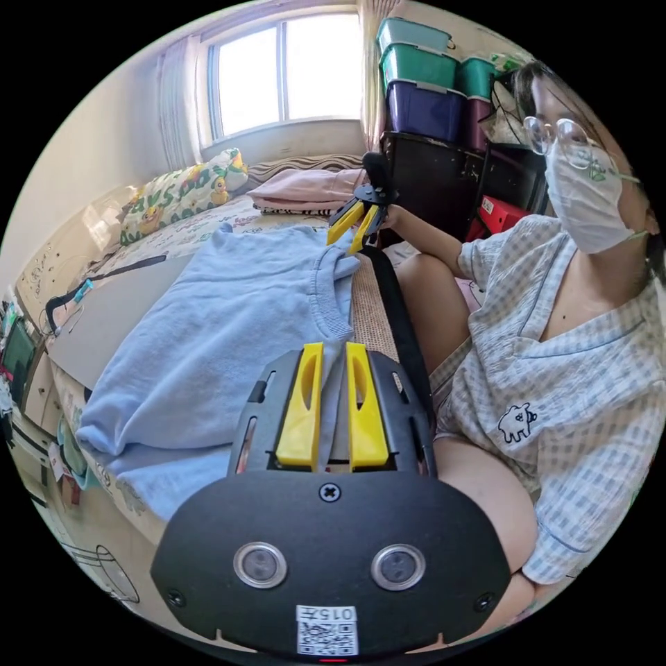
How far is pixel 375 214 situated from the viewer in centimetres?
30.7

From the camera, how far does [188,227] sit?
82.8cm

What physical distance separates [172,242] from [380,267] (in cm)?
102.0

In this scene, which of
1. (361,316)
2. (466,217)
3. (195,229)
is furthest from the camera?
(466,217)

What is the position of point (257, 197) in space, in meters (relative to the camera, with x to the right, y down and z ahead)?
(-0.343, -0.621, 0.674)

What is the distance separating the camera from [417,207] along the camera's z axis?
1.071m

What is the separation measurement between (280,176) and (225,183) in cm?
86.2

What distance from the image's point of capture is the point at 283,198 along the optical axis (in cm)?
67.0

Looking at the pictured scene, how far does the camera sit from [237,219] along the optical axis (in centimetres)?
74.4

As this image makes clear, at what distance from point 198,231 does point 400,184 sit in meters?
1.224

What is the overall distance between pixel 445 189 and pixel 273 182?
1.065 meters

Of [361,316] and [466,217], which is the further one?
[466,217]

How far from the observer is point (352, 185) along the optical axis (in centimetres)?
67.3

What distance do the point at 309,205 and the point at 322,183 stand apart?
11.4 cm

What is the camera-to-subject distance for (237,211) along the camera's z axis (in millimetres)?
843

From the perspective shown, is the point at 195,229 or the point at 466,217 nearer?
the point at 195,229

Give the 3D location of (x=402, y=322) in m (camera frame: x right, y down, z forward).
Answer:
(0.119, -0.032, 0.338)

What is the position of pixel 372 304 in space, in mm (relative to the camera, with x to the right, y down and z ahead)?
(67, -64, 350)

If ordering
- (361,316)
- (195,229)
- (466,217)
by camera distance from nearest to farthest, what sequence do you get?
(361,316) → (195,229) → (466,217)

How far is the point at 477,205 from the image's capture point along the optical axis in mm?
870

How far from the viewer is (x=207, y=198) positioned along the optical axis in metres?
1.026

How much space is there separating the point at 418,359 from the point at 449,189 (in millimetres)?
1349

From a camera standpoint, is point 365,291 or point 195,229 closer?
point 365,291
